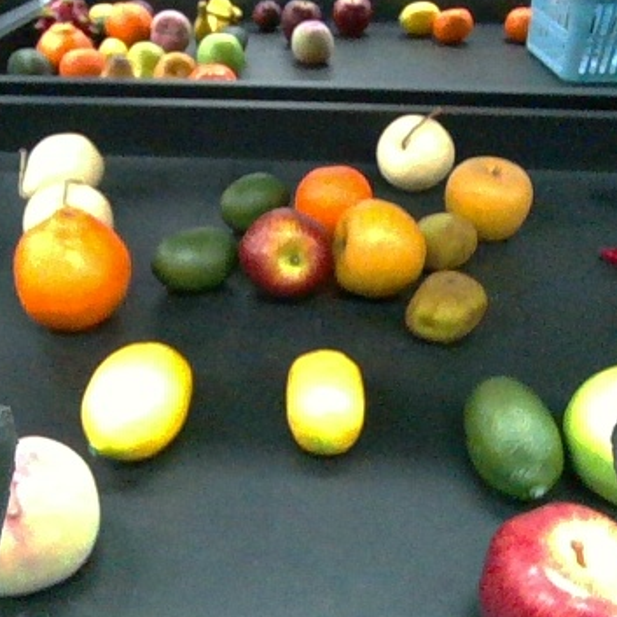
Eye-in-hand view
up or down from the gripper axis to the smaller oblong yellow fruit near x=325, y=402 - down
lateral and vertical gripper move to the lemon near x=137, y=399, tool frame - left: 0.09 m / down: 0.24 m
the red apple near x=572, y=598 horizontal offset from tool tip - right: 0.14 m
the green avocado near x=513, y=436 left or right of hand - right
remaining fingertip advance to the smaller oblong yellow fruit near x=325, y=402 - 0.29 m
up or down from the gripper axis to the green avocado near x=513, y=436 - down
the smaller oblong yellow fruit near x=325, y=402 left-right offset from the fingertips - right: 0.04 m
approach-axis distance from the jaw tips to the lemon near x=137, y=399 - 0.29 m
